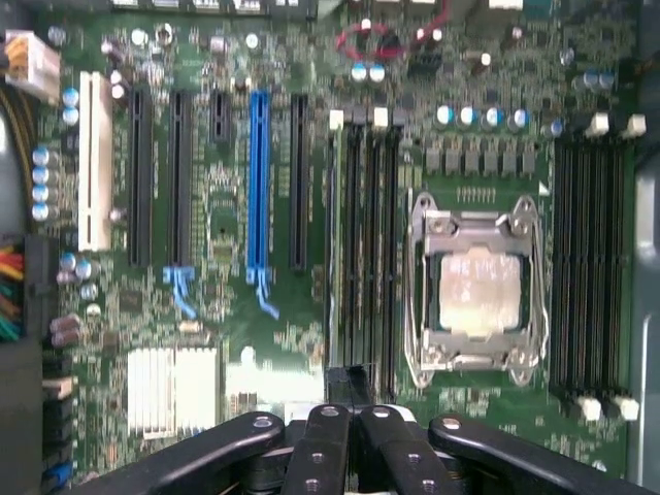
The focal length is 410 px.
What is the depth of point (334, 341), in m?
0.21
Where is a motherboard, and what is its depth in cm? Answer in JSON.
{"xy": [382, 186], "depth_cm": 21.5}
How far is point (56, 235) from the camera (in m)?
0.21
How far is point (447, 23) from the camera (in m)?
0.22
